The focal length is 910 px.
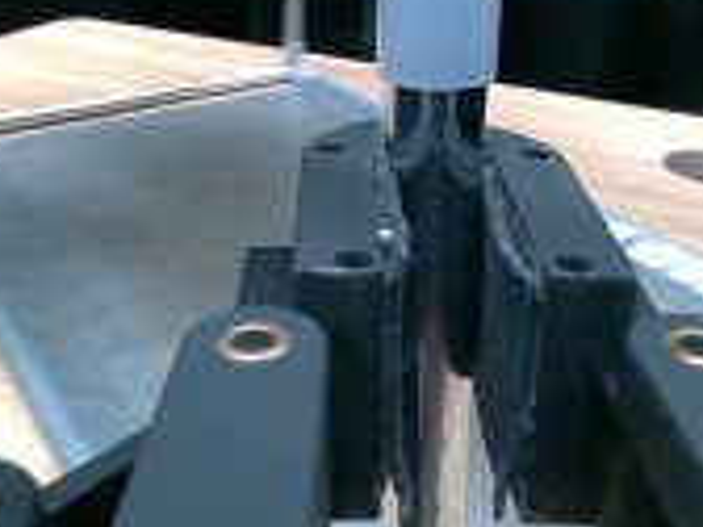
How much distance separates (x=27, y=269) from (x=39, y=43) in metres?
0.385

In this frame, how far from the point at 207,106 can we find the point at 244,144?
75mm

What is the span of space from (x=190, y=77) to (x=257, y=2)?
99.1cm

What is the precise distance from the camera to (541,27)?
1.813 m

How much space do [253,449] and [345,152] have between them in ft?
0.145

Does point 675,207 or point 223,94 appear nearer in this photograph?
point 675,207

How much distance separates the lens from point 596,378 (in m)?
0.079

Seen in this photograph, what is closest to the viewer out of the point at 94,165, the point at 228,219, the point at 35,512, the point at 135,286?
the point at 35,512

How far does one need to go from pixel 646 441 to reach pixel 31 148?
0.497 meters

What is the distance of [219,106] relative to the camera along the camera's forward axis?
583 mm

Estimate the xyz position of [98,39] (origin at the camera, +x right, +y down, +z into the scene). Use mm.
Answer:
(-206, -182, 725)

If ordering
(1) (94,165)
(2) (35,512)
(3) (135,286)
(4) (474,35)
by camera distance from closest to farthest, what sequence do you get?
(2) (35,512)
(4) (474,35)
(3) (135,286)
(1) (94,165)

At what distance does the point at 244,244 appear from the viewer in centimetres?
41.5

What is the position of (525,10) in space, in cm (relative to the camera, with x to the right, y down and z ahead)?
(36.1, -52.7, 185.1)

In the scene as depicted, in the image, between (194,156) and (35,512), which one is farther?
(194,156)

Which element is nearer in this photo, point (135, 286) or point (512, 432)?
point (512, 432)

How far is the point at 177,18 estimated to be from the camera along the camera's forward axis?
1.658 metres

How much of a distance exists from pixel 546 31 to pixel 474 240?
181.8 cm

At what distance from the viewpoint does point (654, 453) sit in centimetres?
6.8

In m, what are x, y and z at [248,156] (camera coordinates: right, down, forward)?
(-0.057, -0.060, 0.506)

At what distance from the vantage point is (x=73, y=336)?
346mm

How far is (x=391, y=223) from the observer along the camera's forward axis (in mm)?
85

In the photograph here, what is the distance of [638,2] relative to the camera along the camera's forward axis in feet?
5.663
